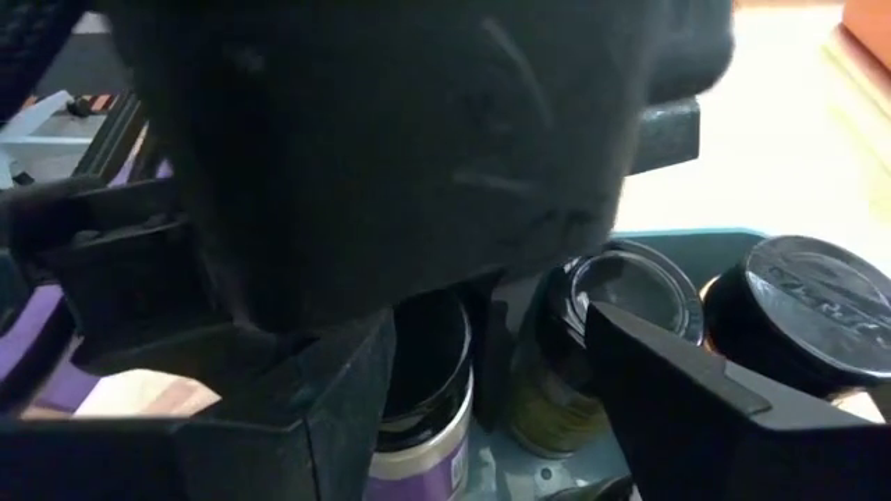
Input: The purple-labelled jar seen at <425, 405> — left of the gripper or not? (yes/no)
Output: Yes
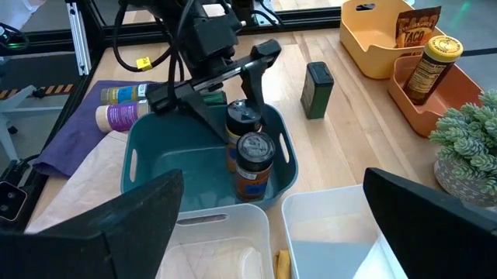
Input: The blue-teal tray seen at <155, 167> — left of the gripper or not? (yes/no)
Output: Yes
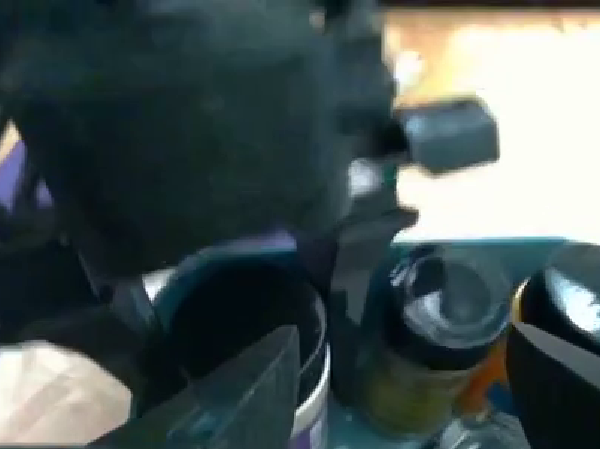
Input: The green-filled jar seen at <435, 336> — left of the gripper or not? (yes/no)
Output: No
